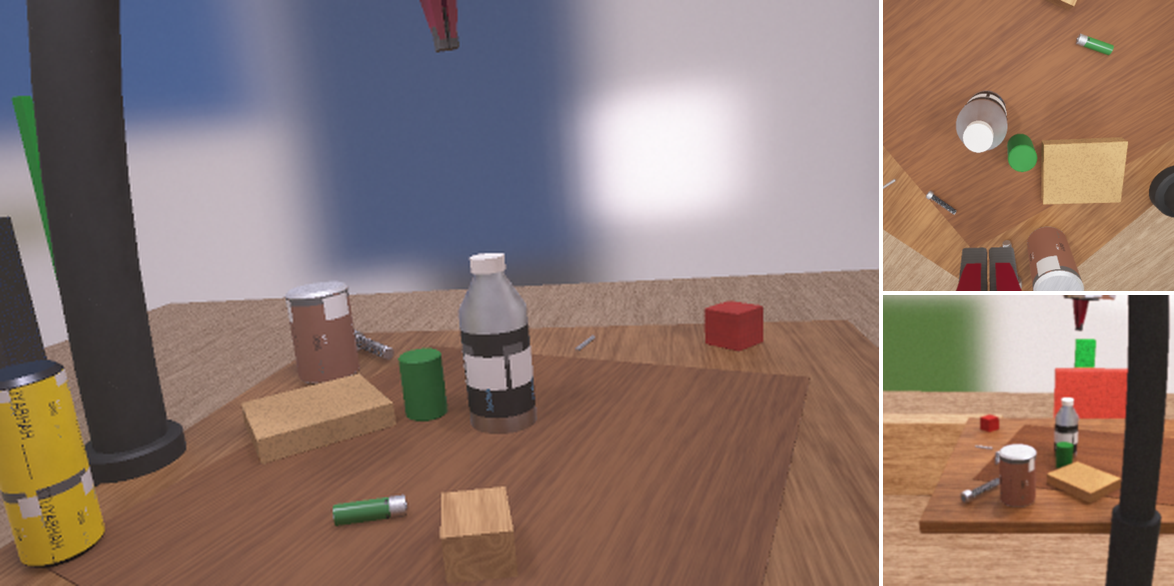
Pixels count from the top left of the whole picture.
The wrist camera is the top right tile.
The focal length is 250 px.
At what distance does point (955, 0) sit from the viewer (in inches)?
13.40

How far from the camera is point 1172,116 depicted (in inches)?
16.82

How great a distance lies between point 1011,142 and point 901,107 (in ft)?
0.600

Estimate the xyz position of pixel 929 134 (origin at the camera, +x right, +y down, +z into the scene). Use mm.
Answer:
(-162, -18, 396)

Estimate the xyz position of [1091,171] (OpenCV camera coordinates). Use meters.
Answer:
(0.097, 0.040, 0.418)

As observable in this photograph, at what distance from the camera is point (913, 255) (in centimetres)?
148.9

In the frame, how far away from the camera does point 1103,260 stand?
1.616 m

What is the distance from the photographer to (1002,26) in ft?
1.175

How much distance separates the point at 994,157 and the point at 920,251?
0.245 m

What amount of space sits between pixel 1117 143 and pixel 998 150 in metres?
0.182

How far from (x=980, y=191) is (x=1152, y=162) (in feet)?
0.952

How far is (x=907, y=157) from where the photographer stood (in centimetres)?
40.5

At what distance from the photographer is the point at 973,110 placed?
273 mm

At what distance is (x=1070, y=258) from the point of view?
1.349ft
